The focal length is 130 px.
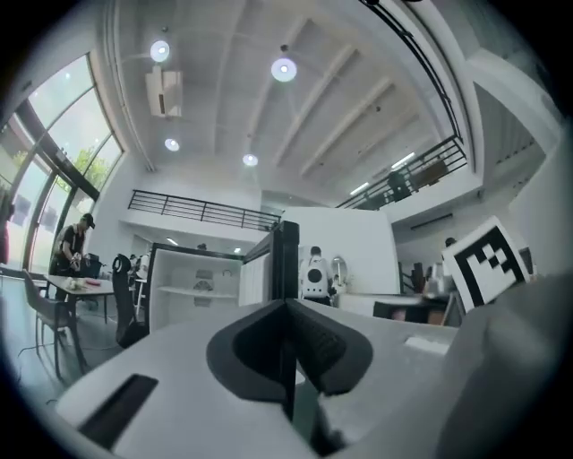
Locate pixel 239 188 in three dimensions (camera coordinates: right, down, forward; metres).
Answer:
(-1.910, -1.729, 5.311)

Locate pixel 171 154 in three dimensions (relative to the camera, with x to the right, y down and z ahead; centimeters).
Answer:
(-477.5, -317.5, 421.9)

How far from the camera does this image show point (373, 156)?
4669 millimetres

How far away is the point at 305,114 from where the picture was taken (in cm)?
364.7

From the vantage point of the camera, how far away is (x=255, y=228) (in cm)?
514.9

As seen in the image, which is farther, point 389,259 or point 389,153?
point 389,153

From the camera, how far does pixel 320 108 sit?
3.48 metres

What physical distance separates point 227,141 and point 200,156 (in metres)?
1.42

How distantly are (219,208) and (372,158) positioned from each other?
6.55m

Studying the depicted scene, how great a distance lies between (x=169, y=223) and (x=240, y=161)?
3802 millimetres

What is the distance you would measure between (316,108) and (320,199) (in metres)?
3.93

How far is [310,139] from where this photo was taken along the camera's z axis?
15.054 ft

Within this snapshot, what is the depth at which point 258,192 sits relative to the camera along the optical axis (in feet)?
18.47

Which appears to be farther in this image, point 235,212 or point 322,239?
point 235,212

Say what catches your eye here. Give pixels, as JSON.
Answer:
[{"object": "open fridge", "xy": [193, 288]}]

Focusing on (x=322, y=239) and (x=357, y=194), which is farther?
(x=357, y=194)

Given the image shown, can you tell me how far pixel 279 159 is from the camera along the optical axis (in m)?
5.36

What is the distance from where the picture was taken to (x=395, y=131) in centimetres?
348.4
